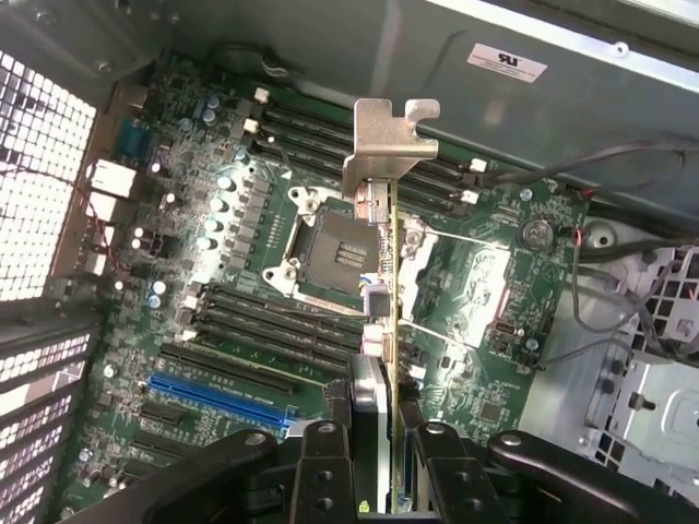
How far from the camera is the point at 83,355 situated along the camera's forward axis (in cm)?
26.8

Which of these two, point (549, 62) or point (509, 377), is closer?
point (549, 62)

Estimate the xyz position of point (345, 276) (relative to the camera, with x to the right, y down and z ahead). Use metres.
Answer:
(-0.002, 0.006, 0.282)

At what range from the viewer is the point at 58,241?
0.801 feet

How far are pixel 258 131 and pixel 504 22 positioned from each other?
0.17m

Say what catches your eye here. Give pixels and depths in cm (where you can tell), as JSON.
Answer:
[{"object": "square processor socket", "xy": [333, 251], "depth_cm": 28.1}, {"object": "gpu", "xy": [390, 284]}, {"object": "green motherboard", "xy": [220, 251], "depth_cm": 28.2}]

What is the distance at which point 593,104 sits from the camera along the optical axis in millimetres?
183

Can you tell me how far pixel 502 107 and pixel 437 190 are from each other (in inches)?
2.91

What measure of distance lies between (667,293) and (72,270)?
0.38 metres

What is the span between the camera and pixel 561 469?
89mm

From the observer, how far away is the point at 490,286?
9.39 inches

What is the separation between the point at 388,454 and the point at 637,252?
0.901ft

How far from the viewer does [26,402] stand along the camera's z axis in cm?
22.7

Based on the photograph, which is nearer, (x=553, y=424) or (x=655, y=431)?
(x=655, y=431)

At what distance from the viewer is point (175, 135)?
0.28m

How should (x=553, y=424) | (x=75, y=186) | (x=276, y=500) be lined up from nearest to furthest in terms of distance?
(x=276, y=500), (x=75, y=186), (x=553, y=424)

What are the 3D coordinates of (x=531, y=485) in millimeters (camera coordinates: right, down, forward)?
(40, 48, 94)

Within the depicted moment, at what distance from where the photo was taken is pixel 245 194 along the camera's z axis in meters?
0.28
